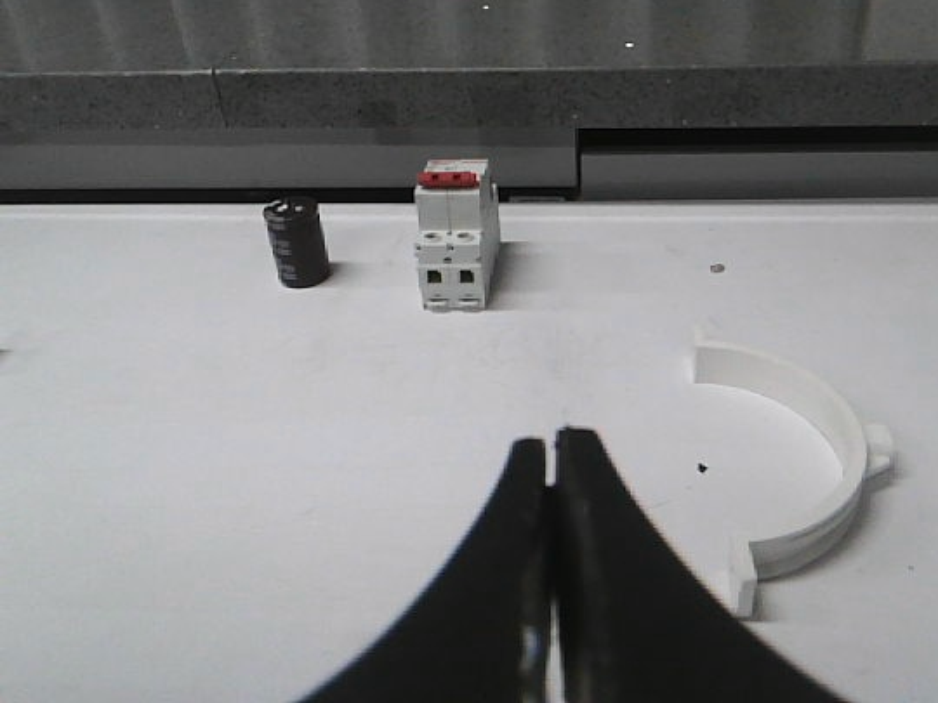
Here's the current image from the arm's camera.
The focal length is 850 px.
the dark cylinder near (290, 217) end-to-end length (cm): 5.2
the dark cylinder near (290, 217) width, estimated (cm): 2.7
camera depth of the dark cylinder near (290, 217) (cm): 47.6
